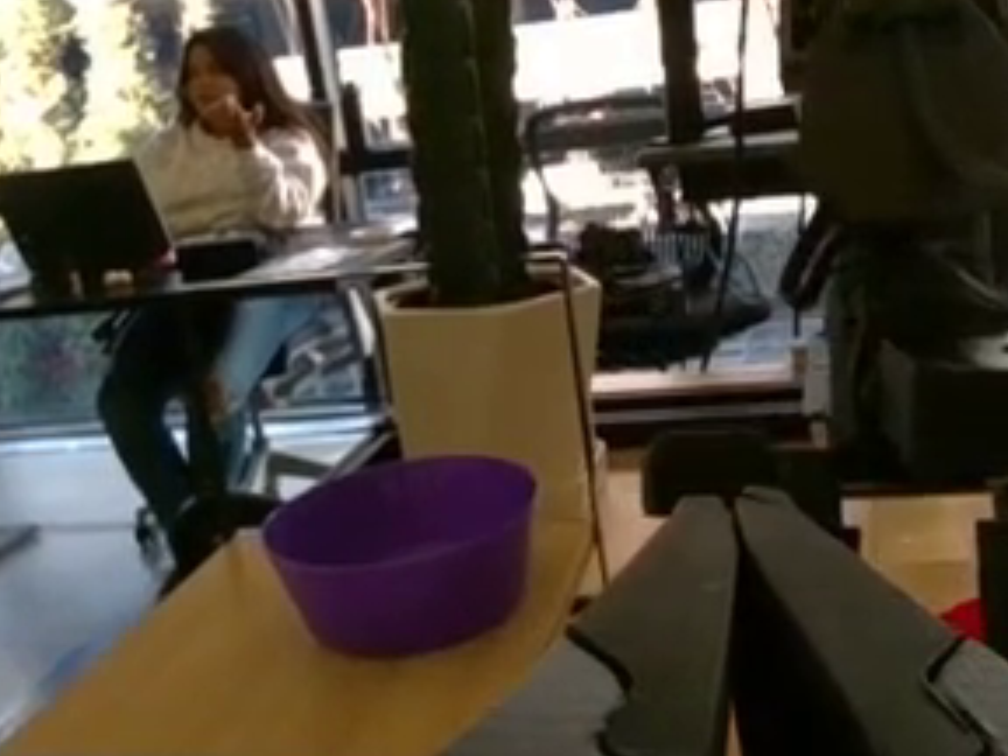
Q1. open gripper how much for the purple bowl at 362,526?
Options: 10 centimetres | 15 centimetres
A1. 10 centimetres

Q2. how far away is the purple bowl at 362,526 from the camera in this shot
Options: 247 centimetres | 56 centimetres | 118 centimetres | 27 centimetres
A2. 56 centimetres

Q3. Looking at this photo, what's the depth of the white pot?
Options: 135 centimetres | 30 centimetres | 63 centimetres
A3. 63 centimetres

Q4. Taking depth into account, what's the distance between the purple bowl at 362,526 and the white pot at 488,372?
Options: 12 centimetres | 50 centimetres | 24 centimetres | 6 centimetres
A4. 12 centimetres

